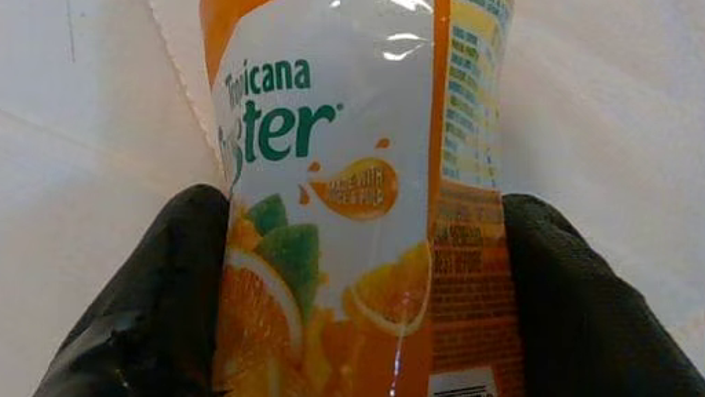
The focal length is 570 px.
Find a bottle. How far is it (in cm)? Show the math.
Location: (357, 2)
Edge pixels: (226, 172), (496, 168)
Apparent size = sqrt((496 - 226)^2 + (172 - 168)^2) = 270 px
Physical size: about 4.0 cm
Distance from the camera = focal length * physical size / apparent size = 570 * 4.0 / 270 = 8.4 cm
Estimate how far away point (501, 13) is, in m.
0.09
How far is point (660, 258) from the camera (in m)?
0.12
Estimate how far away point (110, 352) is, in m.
0.06
